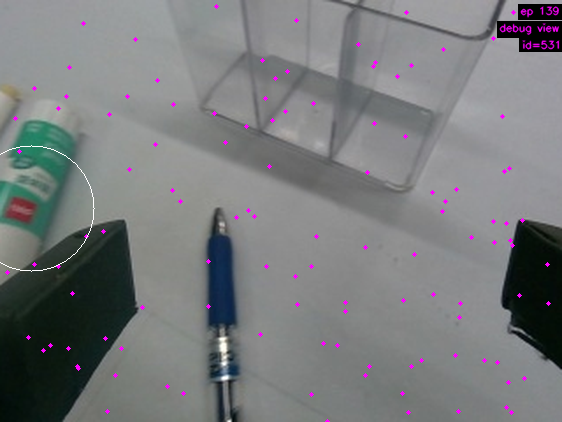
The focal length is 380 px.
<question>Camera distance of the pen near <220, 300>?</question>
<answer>6.1 inches.</answer>
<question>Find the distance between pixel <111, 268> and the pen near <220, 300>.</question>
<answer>3.0 inches.</answer>
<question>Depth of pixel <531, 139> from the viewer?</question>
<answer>7.8 inches.</answer>
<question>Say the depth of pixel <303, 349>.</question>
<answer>6.0 inches.</answer>
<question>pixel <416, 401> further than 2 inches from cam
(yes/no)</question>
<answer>Yes.</answer>
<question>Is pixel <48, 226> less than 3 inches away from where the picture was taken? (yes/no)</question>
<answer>No.</answer>
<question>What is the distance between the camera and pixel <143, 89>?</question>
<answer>9.0 inches.</answer>
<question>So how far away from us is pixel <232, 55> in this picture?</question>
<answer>6.8 inches.</answer>
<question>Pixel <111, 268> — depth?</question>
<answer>3.2 inches.</answer>
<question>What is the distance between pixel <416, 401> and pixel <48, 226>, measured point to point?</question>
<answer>7.1 inches.</answer>
